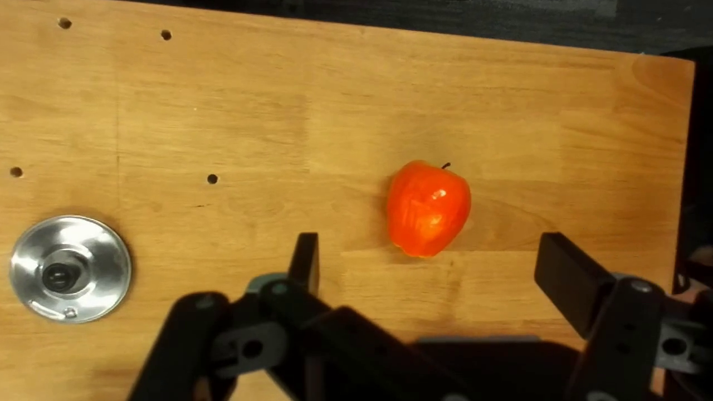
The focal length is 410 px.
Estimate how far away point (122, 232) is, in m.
0.364
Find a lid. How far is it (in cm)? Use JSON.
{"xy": [70, 260], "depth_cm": 34.0}
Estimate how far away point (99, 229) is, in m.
0.350
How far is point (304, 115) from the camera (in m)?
0.384
